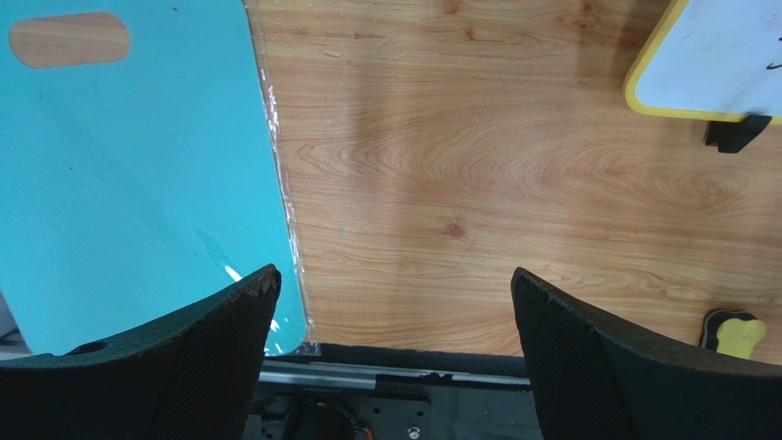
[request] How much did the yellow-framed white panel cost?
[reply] I can't tell its price from the photo.
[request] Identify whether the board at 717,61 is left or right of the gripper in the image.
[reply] right
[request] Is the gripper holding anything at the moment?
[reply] No, nothing
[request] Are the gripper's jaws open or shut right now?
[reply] Open
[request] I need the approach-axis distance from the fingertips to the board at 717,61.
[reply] ~0.133 m
